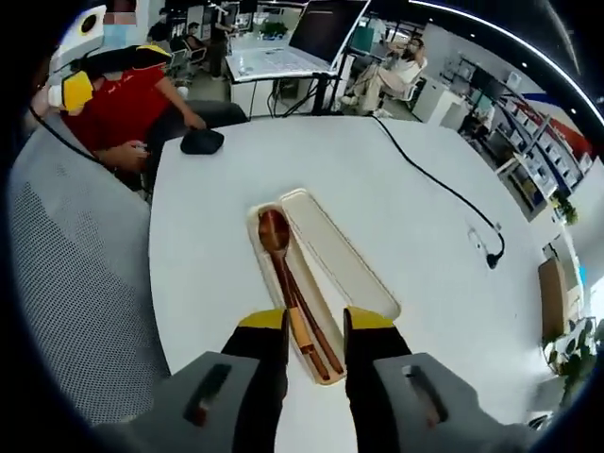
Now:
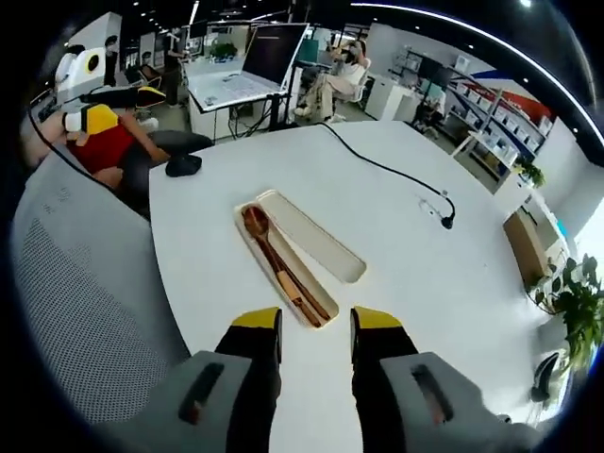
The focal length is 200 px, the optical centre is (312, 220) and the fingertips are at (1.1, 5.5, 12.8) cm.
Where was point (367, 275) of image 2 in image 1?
[400, 319]
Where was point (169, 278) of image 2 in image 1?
[158, 281]
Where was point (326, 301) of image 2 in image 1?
[340, 347]
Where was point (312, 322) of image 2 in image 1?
[321, 374]
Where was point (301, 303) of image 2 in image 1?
[312, 351]
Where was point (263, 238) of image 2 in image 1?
[279, 255]
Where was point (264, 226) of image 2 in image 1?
[283, 241]
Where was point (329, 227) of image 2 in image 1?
[365, 250]
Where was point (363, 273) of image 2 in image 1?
[397, 318]
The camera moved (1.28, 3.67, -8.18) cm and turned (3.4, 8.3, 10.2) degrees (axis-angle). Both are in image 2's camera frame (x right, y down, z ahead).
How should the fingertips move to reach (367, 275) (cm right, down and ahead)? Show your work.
In image 1: (400, 319)
Lens distortion: too large to triangulate
Estimated depth ~ 31.7 cm
Right of the camera ~ 9.3 cm
Down from the camera ~ 9.3 cm
Offset = (right, down, depth) - fingertips = (9.3, 9.3, 31.7) - (1.1, 5.5, 12.8) = (8.2, 3.8, 18.9) cm
Between the fingers? no
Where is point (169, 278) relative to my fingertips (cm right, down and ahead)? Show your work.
In image 1: (158, 281)
Lens distortion: too large to triangulate
Estimated depth ~ 24.7 cm
Right of the camera ~ -22.7 cm
Down from the camera ~ 9.3 cm
Offset = (right, down, depth) - fingertips = (-22.7, 9.3, 24.7) - (1.1, 5.5, 12.8) = (-23.8, 3.8, 11.9) cm
Between the fingers? no
